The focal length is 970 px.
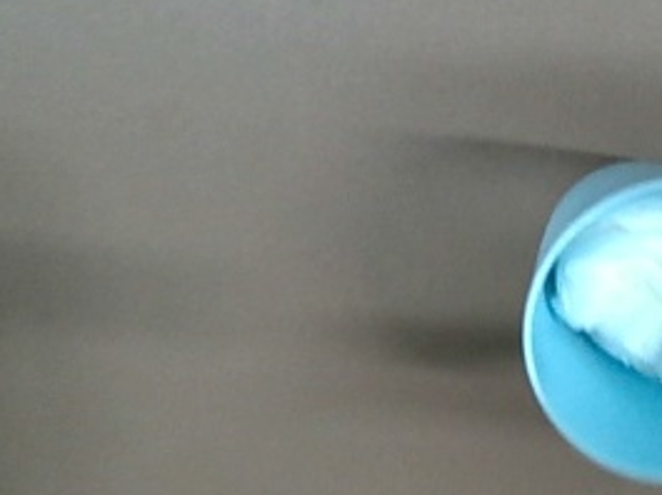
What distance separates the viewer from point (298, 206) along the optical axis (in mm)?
318

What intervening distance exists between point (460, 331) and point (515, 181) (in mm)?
54

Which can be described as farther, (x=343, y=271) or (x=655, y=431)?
(x=343, y=271)

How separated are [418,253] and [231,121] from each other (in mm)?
73

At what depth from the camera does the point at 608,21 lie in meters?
0.290

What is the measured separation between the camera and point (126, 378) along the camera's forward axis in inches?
13.45

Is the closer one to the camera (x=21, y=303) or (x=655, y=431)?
(x=655, y=431)

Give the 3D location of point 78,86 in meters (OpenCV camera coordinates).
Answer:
(-0.079, -0.051, 0.318)

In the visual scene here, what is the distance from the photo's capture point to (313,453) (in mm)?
339

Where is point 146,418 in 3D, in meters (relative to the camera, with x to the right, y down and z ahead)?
(-0.062, 0.058, 0.344)

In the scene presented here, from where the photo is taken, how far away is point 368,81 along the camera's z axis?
12.01 inches

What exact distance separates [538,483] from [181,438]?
0.124 meters

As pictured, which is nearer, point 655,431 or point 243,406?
point 655,431

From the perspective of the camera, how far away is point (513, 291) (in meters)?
0.315

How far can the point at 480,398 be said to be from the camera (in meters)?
0.326

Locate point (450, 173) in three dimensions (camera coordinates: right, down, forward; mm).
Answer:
(39, -24, 308)

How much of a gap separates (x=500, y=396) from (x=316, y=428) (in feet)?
0.211

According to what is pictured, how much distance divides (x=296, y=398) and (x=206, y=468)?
0.042 meters

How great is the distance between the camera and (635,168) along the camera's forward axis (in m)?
0.284

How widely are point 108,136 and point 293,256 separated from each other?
7.0 cm

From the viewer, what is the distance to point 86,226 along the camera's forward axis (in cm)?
33.0
